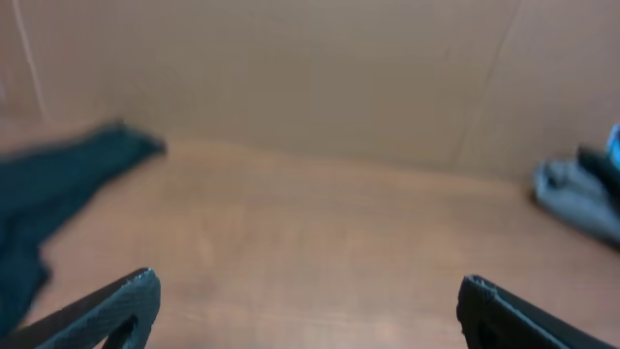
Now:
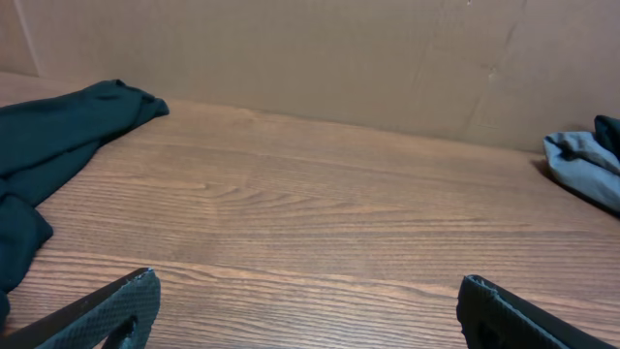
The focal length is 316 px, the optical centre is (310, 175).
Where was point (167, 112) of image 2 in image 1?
[166, 152]
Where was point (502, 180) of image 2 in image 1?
[492, 212]
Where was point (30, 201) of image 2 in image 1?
[31, 244]
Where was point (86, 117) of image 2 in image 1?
[88, 160]
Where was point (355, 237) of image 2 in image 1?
[349, 272]
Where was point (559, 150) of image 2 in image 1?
[546, 181]
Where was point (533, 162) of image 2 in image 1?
[522, 192]
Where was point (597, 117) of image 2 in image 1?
[577, 149]
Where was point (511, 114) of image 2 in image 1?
[496, 147]
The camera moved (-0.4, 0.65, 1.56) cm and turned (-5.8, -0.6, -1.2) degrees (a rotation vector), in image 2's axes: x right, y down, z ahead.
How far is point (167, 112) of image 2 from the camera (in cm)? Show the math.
Match in image 1: (166, 152)
Lens distortion: small
With the camera's turn undone = (166, 152) rotated by (5.8, 0.6, 1.2) degrees = (169, 117)
Shift in y = 117 - 112 = 5 px, too small to triangulate
Depth ≈ 52.4 cm
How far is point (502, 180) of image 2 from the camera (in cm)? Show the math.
Match in image 1: (492, 212)
Lens distortion: small
With the camera's turn undone = (492, 212) rotated by (5.8, 0.6, 1.2) degrees = (495, 184)
Shift in x = 495 - 502 = -7 px, too small to triangulate
Depth ≈ 53.6 cm
